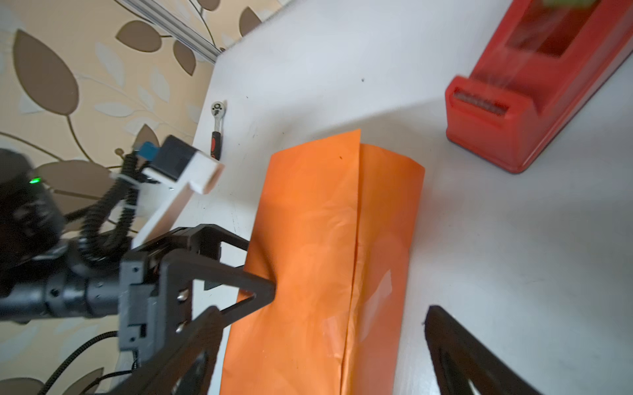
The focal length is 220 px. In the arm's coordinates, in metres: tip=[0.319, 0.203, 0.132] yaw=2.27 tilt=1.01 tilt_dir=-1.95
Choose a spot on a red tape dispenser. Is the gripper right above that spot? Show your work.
Red tape dispenser: at (555, 51)
Where the gripper would land: (391, 304)
Gap right in the image ≈ 0.116 m
Gap up in the image ≈ 0.127 m
Image right, in the arm's axes = (cos(yaw), sin(yaw)) = (cos(2.27), sin(2.27)) = (-0.644, 0.765)
Image up, in the arm's axes = (-sin(yaw), cos(yaw)) = (-0.765, -0.644)
Move = gap right × image right + gap up × image up = 0.116 × (-0.644, 0.765) + 0.127 × (-0.765, -0.644) = (-0.172, 0.007) m
Goal = tip + move = (0.319, 0.203) + (-0.172, 0.007) = (0.147, 0.210) m
Distance to move = √((-0.172)² + 0.007²) = 0.172 m
Lined up (within 0.02 m)? 0.172 ≥ 0.02, so no
